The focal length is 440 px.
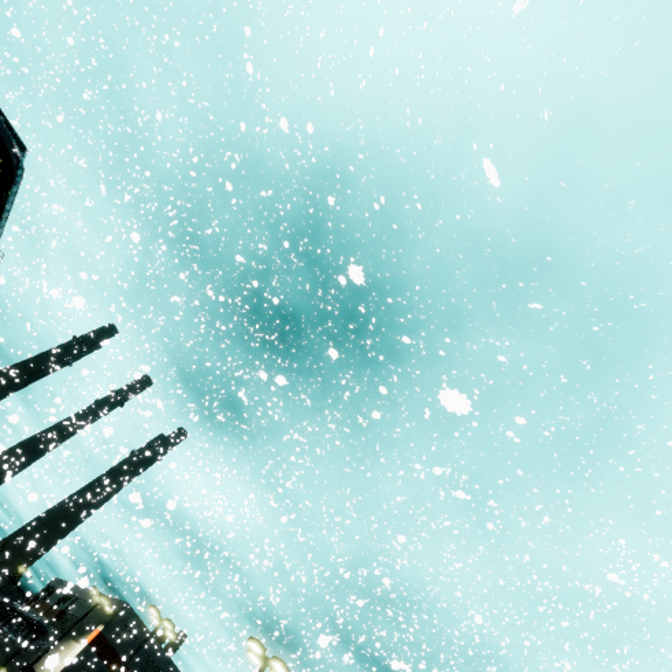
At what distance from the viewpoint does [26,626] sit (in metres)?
37.3

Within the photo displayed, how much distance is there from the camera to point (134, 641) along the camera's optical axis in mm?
32990

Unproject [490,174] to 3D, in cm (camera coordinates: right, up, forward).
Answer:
(59, 61, 174)

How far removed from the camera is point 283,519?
1059 centimetres

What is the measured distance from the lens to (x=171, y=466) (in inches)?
366

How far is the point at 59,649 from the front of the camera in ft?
107

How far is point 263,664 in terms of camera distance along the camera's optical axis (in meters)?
17.8

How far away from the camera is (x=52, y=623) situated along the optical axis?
37.7 m

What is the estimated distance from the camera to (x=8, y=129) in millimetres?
20123

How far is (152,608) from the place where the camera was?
2461 centimetres
